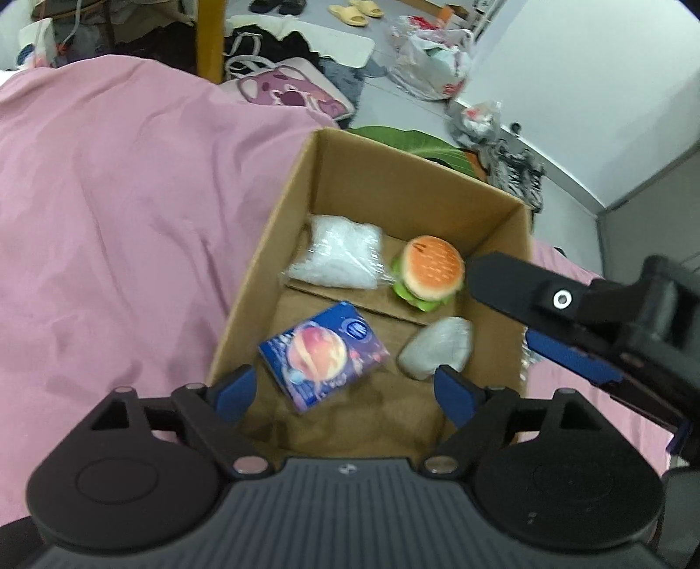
- camera range gap point (x=275, y=167) over point (x=491, y=354): 72 millimeters
- closer: point (x=389, y=441) or point (x=216, y=79): point (x=389, y=441)
- point (x=566, y=103) z distance from camera: 836 millimeters
- point (x=438, y=129) camera depth: 1028 millimeters
- point (x=254, y=109) distance to camera: 276 millimeters
